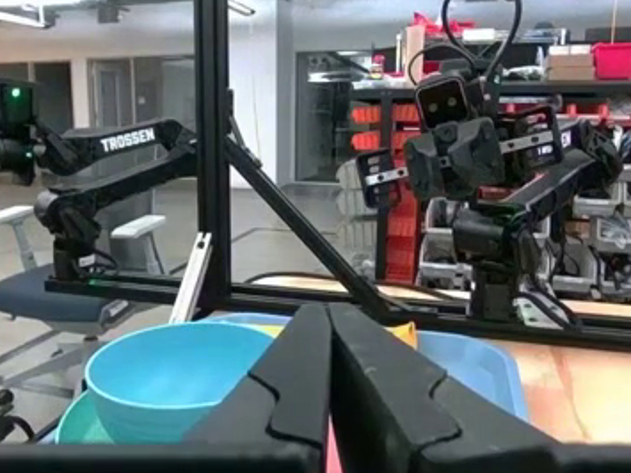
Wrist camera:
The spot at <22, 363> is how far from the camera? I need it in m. 2.430 m
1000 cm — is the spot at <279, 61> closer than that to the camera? yes
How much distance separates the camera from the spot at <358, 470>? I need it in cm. 8.2 cm
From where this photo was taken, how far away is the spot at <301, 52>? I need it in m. 5.138 m
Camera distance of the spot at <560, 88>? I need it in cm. 205.1 cm
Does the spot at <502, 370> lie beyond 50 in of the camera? no
